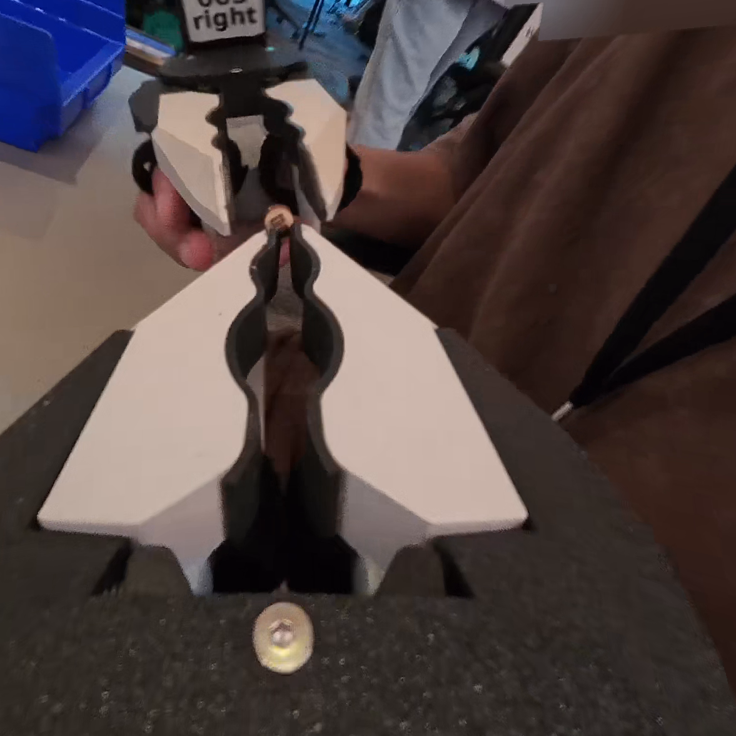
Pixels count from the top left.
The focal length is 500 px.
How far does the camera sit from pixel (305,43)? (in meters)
~3.874 m.
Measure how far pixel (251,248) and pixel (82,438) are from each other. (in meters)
~0.061 m.
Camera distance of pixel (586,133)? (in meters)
~0.272 m.
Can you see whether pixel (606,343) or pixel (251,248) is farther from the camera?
Pixel (606,343).
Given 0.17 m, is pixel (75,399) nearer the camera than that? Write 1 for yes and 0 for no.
1
